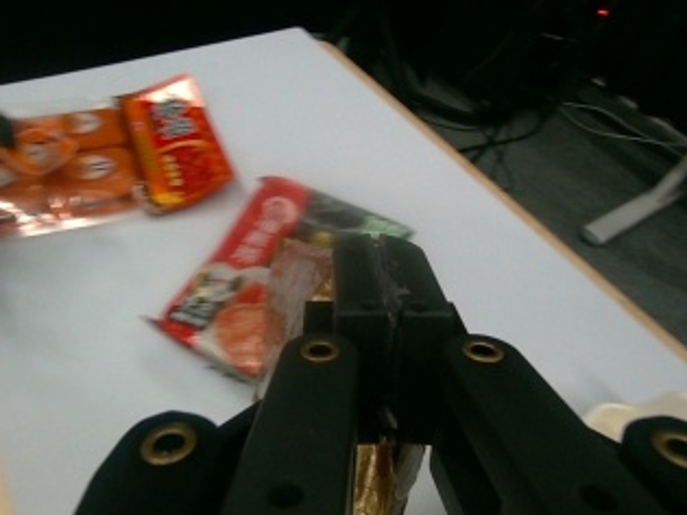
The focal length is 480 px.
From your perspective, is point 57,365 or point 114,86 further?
point 114,86

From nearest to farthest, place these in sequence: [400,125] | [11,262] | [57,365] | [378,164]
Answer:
[57,365] → [11,262] → [378,164] → [400,125]

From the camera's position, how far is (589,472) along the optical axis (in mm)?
50

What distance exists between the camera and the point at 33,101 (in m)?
0.496

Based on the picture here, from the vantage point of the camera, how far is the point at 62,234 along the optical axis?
1.317 feet

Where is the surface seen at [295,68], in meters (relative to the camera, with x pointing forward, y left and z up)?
(0.626, 0.064, 0.251)

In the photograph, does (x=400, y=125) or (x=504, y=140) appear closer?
(x=400, y=125)

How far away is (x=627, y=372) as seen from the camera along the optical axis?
41.9 cm

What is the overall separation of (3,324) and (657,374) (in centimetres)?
53.9

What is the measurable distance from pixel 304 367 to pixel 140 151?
455 millimetres

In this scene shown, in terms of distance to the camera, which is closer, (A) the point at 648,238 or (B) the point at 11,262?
(B) the point at 11,262

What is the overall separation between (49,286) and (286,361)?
1.237 ft

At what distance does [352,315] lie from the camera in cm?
7.9

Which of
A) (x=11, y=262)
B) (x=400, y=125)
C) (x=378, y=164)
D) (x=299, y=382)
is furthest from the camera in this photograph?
(x=400, y=125)

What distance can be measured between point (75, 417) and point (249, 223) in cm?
19.8

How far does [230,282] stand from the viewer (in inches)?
14.47

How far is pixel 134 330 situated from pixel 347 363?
1.101 feet

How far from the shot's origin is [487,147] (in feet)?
5.617

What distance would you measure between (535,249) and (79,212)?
1.446 feet

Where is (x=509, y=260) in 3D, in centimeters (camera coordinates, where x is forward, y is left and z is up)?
(47.9, -16.5, -0.3)

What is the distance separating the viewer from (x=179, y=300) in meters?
0.348

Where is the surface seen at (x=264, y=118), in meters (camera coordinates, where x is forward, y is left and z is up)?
(0.549, 0.092, 0.162)

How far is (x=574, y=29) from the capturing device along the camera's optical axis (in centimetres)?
166.8
